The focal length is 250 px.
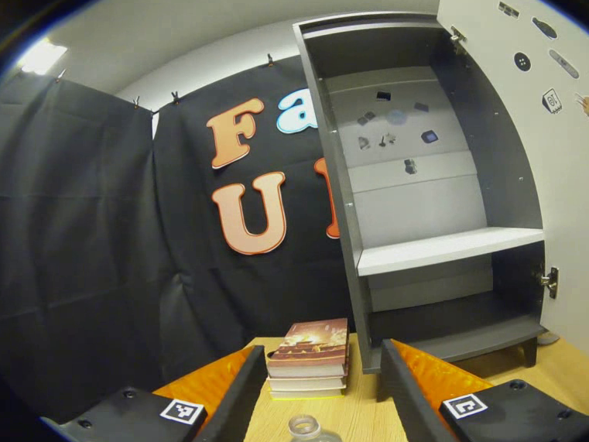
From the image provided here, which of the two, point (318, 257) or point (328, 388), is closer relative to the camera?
point (328, 388)

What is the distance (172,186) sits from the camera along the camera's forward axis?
985 millimetres

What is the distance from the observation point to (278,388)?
448 millimetres

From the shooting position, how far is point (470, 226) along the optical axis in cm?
53.3

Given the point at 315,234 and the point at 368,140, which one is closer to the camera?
the point at 368,140

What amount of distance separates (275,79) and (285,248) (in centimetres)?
82.6

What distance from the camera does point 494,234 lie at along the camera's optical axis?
36.6cm

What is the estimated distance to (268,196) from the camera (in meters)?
0.865

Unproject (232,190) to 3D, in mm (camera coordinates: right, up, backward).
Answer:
(-236, 134, -916)

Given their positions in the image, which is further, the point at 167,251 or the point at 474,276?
the point at 167,251

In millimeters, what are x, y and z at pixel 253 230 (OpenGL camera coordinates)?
(-150, -37, -890)

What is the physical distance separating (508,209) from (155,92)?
184.6 centimetres

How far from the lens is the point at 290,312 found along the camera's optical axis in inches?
33.75

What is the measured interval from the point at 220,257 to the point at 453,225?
83.2cm

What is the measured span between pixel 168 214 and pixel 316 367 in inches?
34.62

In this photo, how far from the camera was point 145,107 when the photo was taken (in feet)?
3.811

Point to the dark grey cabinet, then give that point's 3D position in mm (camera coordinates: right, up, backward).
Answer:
(341, 209), at (69, 20, -358)

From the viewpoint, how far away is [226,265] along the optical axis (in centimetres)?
94.3
